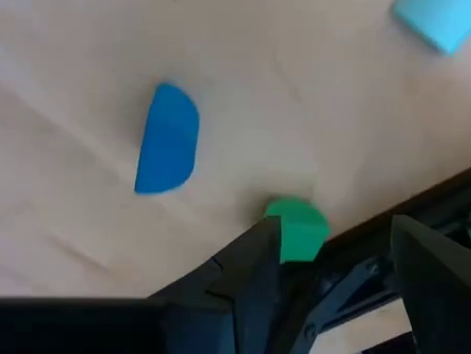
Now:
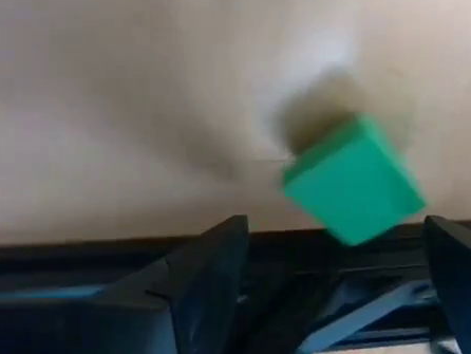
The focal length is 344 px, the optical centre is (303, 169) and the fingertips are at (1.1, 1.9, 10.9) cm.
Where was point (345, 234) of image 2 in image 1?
[306, 258]
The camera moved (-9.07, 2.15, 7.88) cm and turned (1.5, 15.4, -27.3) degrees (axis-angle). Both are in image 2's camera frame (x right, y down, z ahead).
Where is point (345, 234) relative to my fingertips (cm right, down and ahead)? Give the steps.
In image 1: (306, 258)
Lens distortion: small
With the camera's turn undone = (306, 258) rotated by (-1.5, -15.4, 27.3) degrees = (168, 241)
Shift in x = 168 - 345 = -177 px
Pixels from centre = 168 - 303 = -135 px
Depth = (focal length · move right - pixels from centre · move ahead) / shift = (344 · (-9.07) - (-135) · 7.88) / (-177) = (-3120.08 - (-1063.8)) / (-177) = -2056.28 / (-177) = 11.6 cm
Right of the camera = (x - centre x) · depth / focal length = (345 - 303) · 11.6 / 344 = 1.4 cm
Down from the camera = (y - centre y) · depth / focal length = (234 - 169) · 11.6 / 344 = 2.2 cm
From the fingertips = (right, down, depth) - fingertips = (1.4, 2.2, 11.6) - (1.1, 1.9, 10.9) = (0.3, 0.3, 0.7) cm
Between the fingers? maybe
